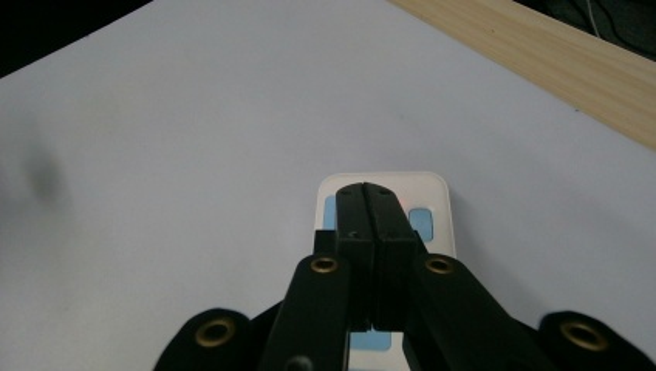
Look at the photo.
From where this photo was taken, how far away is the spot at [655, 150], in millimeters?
199 mm
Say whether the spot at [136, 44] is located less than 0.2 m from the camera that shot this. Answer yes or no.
no
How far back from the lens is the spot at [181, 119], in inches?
11.1 in
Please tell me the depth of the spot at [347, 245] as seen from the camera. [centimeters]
7.6 cm
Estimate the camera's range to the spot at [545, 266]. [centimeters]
17.6 cm
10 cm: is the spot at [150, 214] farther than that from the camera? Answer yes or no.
yes
